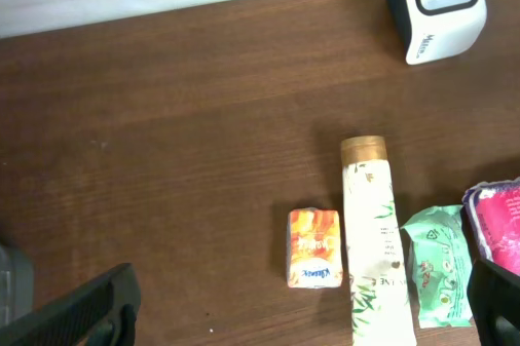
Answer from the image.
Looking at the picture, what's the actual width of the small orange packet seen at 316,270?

5.3cm.

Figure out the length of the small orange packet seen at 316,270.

7.8cm.

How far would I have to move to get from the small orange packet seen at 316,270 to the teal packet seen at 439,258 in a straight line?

11.8cm.

